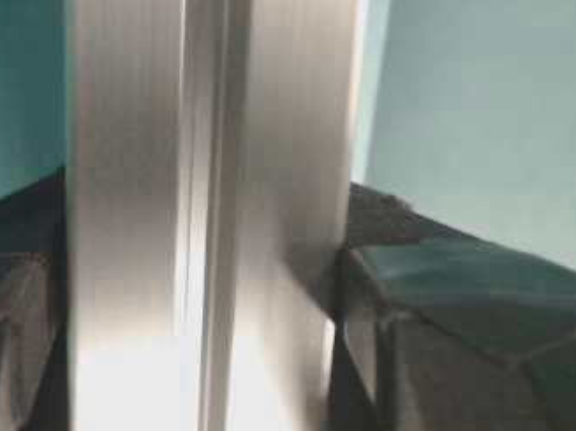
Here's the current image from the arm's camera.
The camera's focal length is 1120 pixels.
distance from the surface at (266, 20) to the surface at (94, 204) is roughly 2.6 centimeters
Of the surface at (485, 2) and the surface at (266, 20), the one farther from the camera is the surface at (485, 2).
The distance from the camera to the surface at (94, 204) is 11.4 centimeters.
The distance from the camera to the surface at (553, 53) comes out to 20.8 centimeters.
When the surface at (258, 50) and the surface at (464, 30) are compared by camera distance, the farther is the surface at (464, 30).
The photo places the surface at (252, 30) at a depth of 10.9 centimeters.
